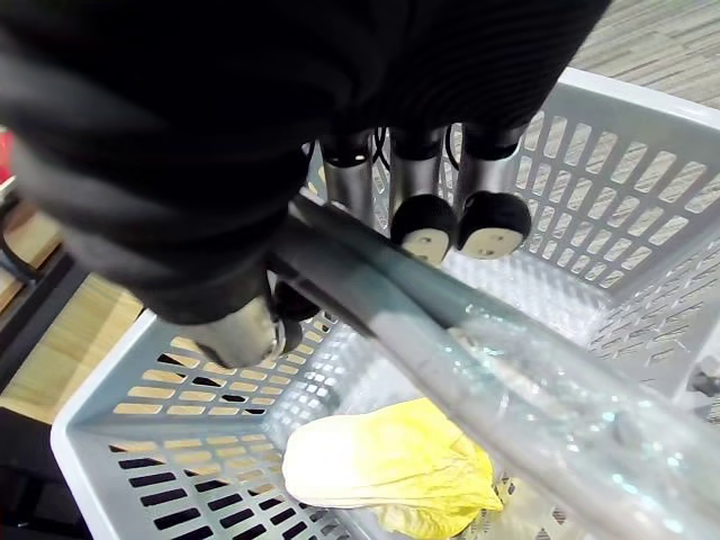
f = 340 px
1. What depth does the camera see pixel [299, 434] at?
I'd say 0.291m.
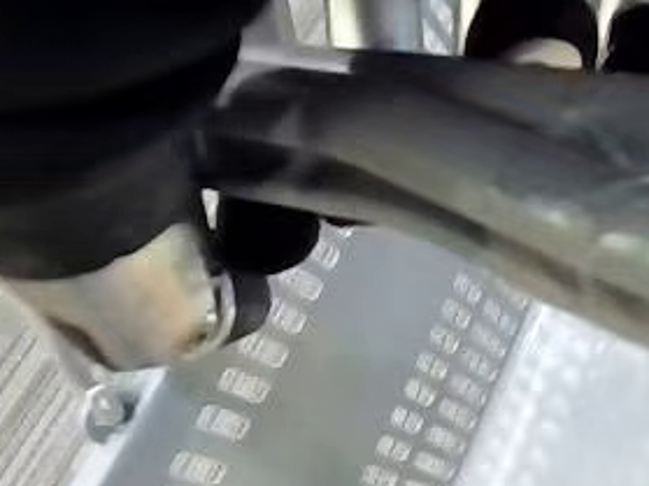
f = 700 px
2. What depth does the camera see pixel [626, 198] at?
I'd say 0.068m.
